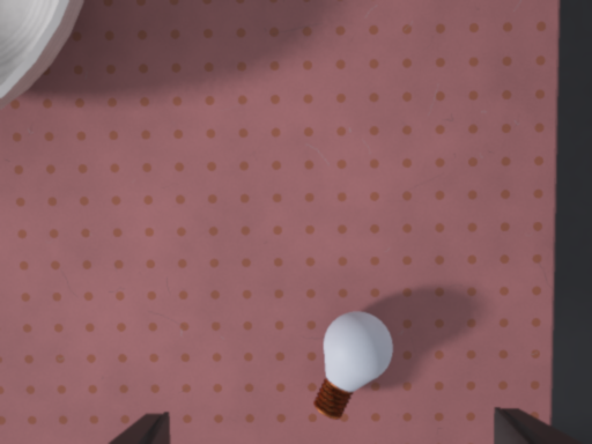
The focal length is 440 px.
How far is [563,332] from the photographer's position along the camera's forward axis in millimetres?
892

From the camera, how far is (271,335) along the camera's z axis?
0.670ft

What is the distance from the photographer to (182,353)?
20.5 cm

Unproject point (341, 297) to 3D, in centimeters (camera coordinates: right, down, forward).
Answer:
(2.1, 3.5, 20.3)

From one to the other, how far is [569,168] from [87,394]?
943 mm

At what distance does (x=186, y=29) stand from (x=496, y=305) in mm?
189

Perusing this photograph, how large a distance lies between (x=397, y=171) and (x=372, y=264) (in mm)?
44

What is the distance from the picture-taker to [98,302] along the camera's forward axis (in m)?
0.205

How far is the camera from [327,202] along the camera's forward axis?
0.657 feet

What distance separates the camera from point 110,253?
0.203 meters

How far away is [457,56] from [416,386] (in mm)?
152

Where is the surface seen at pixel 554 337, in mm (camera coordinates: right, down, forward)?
(526, 234, 893)

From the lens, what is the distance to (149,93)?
19.8 cm

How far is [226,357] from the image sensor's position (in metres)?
0.205

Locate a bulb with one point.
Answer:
[352, 360]
